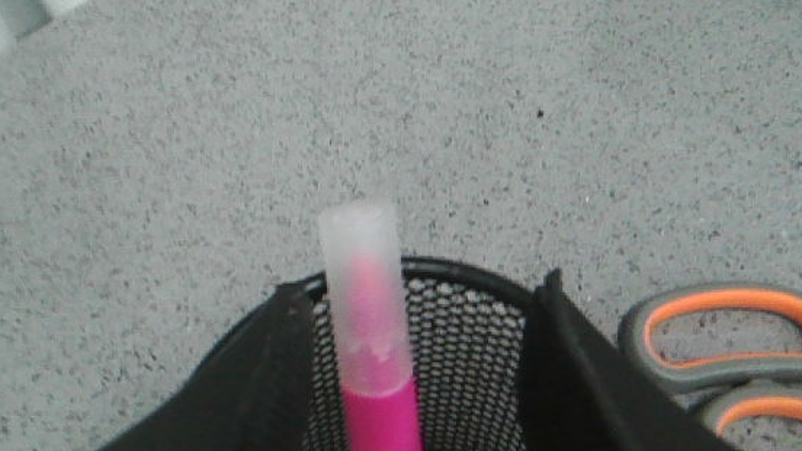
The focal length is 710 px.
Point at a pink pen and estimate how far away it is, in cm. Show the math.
Location: (358, 232)
Endpoints: (338, 361), (410, 352)
Apparent span = sqrt((410 - 338)^2 + (361 - 352)^2) = 73 px
Actual span ≈ 1.5 cm
Distance from the camera = focal length * actual span / apparent span = 710 * 1.5 / 73 = 14.6 cm
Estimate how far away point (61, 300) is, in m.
0.252
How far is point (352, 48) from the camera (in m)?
0.354
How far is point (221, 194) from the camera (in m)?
0.287
